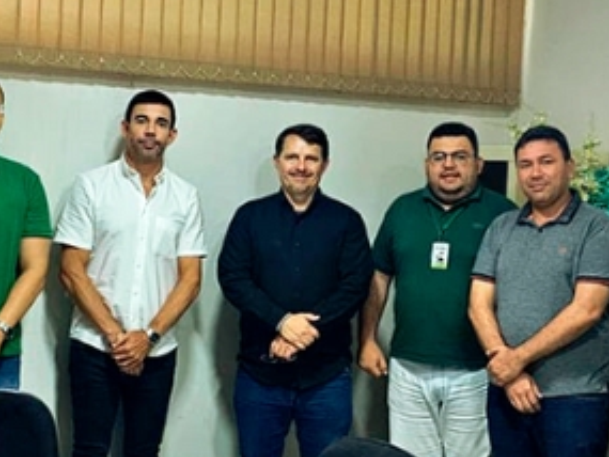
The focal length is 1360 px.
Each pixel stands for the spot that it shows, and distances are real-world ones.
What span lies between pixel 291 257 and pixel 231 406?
31.3 inches

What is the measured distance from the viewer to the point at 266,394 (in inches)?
196

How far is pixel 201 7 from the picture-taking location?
207 inches

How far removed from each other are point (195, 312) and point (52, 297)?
0.57 metres

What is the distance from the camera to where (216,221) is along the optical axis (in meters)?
5.36

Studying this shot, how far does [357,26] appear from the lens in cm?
556

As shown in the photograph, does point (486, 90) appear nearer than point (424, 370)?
No

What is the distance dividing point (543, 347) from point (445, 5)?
6.21 ft

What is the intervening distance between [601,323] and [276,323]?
116cm

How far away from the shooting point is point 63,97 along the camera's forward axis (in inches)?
199

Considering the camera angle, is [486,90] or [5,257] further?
[486,90]

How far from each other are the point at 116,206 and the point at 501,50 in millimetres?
1903

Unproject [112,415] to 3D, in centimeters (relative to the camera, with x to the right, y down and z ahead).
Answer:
(-68, 66, 486)

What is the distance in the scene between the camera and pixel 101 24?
507cm

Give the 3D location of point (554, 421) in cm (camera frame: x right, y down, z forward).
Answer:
(82, 63, 438)

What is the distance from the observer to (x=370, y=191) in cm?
565

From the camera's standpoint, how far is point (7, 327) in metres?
4.58

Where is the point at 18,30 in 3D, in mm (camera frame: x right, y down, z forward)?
(-991, -684, 4927)

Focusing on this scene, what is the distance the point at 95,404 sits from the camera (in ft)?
15.8

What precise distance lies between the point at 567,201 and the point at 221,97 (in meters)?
1.52
